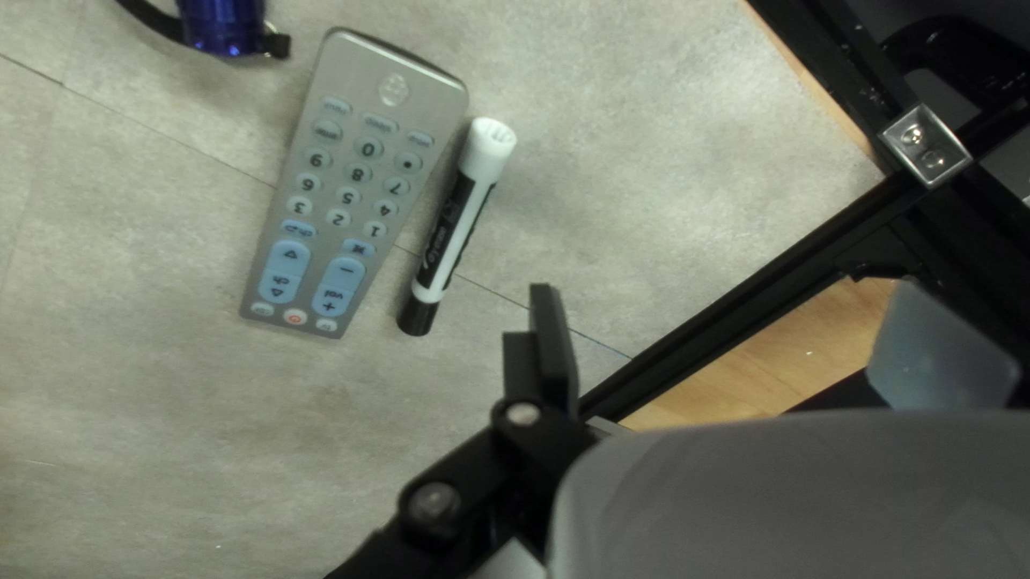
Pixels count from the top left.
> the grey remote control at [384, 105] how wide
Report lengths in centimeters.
4.7 cm
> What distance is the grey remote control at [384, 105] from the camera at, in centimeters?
18.9 cm
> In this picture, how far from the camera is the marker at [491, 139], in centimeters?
21.6 cm
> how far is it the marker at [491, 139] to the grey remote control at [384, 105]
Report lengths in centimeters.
4.4 cm
